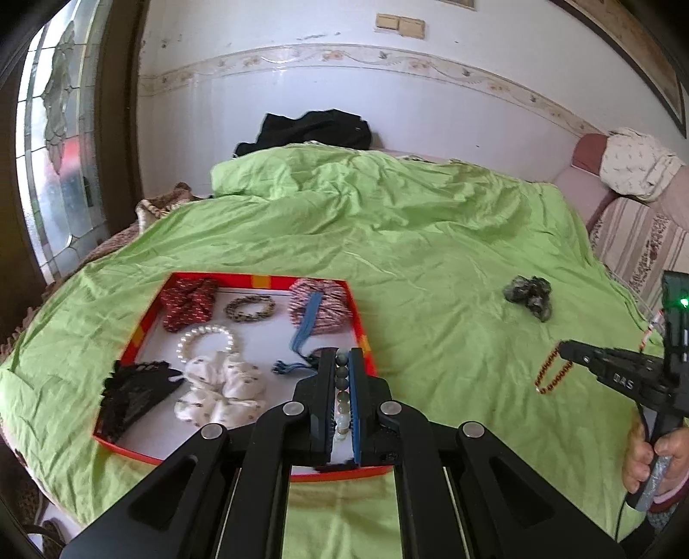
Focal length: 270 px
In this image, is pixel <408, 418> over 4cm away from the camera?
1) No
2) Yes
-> 2
